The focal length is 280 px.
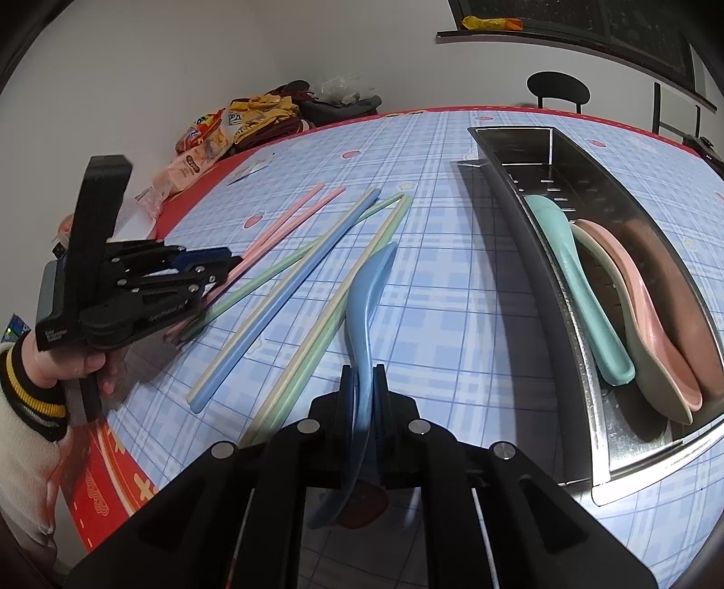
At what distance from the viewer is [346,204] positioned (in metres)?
0.249

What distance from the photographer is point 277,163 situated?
16.54 inches

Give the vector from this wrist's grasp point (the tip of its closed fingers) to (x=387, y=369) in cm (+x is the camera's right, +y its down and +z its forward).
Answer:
(1.2, -0.3, 0.4)

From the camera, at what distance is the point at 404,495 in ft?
0.305

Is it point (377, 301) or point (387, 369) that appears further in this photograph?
point (377, 301)

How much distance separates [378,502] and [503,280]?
0.132m

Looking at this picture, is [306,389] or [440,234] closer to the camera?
[306,389]

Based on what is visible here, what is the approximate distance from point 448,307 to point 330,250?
0.104 m

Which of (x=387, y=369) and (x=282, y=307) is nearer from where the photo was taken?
(x=387, y=369)

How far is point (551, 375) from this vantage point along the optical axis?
0.104 meters

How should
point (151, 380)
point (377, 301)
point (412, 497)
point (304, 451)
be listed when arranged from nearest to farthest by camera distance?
point (304, 451), point (412, 497), point (377, 301), point (151, 380)

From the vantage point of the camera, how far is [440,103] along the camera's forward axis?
3.055 feet

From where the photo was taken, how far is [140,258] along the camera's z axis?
0.167m

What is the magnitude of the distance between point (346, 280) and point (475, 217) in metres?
0.106

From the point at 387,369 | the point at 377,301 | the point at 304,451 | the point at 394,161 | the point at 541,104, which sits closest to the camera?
the point at 304,451

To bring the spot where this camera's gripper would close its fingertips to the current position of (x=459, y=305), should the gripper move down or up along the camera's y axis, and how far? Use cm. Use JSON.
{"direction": "up", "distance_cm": 3.4}

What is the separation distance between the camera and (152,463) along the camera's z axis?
0.418ft

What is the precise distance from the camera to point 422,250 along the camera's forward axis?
0.180 metres

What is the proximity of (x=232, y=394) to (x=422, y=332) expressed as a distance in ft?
0.382

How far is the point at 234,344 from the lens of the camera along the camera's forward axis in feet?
0.545

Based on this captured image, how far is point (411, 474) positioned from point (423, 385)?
0.062 metres

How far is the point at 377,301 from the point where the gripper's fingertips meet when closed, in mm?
47

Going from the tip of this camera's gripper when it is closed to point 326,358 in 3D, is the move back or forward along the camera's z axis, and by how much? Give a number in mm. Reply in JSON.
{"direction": "forward", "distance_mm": 19}

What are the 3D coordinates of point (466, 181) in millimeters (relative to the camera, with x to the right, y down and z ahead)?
(95, -107, 222)

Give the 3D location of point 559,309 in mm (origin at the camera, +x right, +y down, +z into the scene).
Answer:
(74, 3, 84)

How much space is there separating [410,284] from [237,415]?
5.01 inches

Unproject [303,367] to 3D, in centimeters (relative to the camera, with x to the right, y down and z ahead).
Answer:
(-3.0, 3.5, 14.4)
